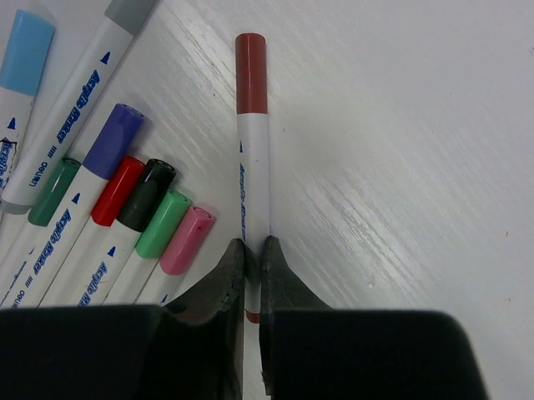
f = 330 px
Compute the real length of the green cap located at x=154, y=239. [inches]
1.2 in.
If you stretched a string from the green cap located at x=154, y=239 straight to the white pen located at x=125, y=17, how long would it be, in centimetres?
8.9 cm.
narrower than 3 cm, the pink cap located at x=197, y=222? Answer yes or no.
Yes.
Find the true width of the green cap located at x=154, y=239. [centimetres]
1.1 cm.
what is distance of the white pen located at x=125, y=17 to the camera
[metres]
0.126 m.
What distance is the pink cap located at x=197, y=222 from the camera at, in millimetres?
141 mm.
